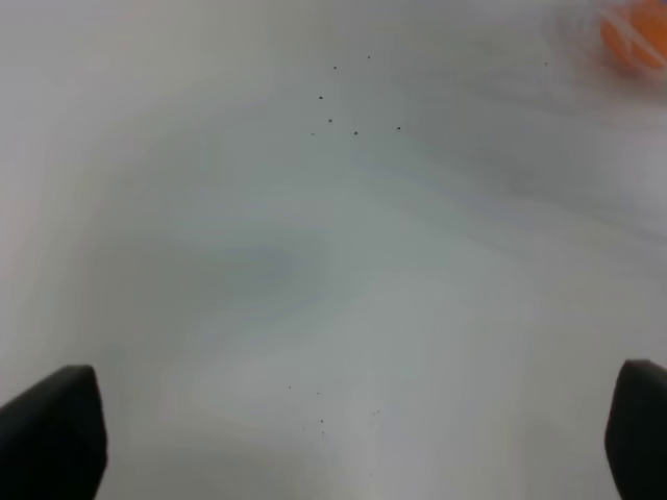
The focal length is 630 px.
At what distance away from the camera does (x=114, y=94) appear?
19.27 inches

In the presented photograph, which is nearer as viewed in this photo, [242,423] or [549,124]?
[242,423]

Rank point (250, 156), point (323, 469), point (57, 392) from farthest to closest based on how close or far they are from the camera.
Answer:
point (250, 156)
point (323, 469)
point (57, 392)

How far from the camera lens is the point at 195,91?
49.1 centimetres

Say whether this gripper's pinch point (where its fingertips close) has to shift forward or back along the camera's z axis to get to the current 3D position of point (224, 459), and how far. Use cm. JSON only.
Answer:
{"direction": "forward", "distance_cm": 22.2}

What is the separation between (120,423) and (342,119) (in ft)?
0.860

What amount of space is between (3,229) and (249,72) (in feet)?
0.699

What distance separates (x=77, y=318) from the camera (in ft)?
1.282

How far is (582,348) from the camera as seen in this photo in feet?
1.242

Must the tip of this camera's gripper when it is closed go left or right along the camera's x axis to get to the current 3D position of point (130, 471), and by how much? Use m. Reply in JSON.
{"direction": "left", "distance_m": 0.115}

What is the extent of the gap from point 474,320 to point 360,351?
7.4 centimetres

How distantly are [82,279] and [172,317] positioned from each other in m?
0.066

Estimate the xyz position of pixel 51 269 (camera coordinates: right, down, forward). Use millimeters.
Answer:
(-184, 10, 409)

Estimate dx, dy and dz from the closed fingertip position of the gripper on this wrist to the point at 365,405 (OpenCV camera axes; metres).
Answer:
(0.011, 0.057, 0.237)

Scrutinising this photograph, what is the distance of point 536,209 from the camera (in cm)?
43.3

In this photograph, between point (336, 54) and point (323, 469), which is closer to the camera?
point (323, 469)

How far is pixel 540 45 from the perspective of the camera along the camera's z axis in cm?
51.8

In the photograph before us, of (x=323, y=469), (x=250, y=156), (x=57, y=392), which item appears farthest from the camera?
(x=250, y=156)

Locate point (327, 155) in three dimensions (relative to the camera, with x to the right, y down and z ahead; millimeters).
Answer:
(-8, -71, 458)

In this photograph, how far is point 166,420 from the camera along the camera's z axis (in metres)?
0.357

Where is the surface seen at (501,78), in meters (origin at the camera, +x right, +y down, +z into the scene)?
(0.127, -0.137, 0.499)

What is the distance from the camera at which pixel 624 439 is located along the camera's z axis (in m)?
0.118

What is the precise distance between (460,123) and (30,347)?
1.077 ft

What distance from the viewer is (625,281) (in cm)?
40.3

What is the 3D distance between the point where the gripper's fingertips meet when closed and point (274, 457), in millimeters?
240

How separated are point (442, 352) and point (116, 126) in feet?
0.952
